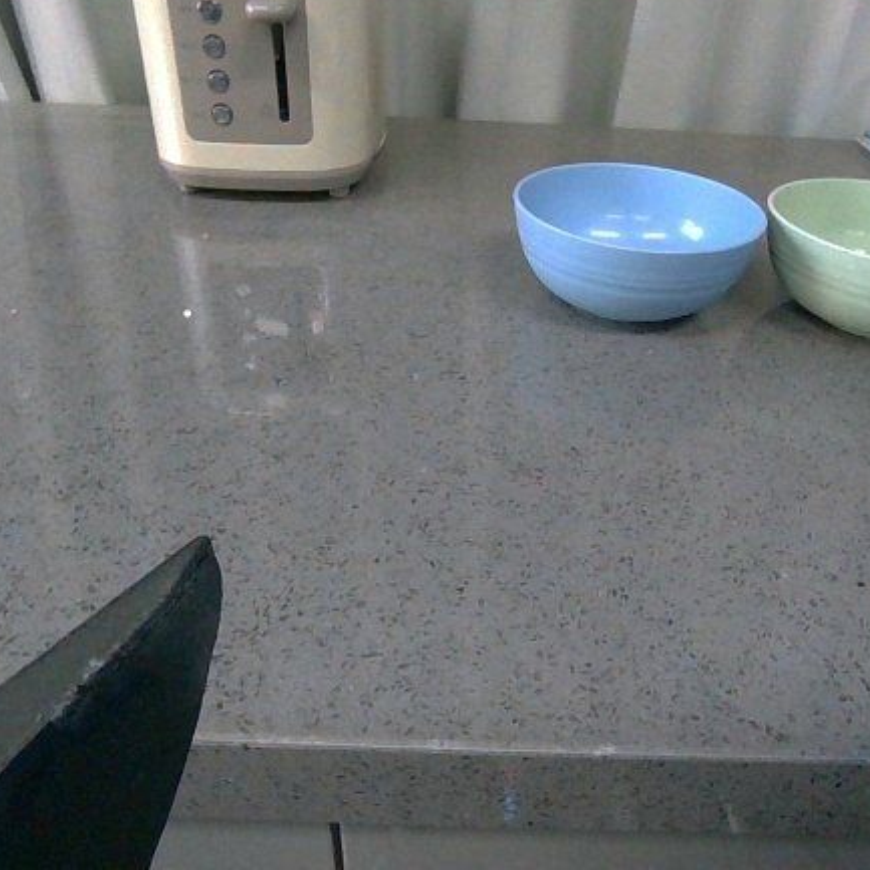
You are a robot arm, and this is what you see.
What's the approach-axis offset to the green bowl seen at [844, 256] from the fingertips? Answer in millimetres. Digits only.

296

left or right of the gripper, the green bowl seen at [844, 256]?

right

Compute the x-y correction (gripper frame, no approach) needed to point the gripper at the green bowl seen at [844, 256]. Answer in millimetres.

right by 174, down by 65

